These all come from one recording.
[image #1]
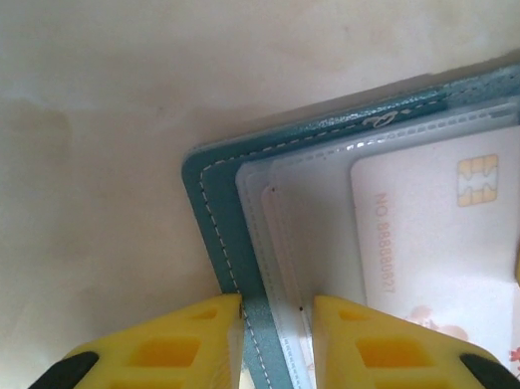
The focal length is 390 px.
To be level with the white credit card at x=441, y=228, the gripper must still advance 6 mm.
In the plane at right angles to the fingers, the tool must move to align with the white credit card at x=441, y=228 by 37 mm right and 21 mm up.
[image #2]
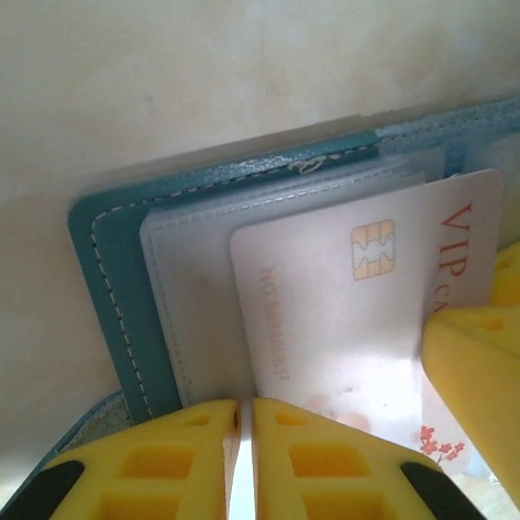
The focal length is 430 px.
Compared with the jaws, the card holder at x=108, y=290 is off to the left.
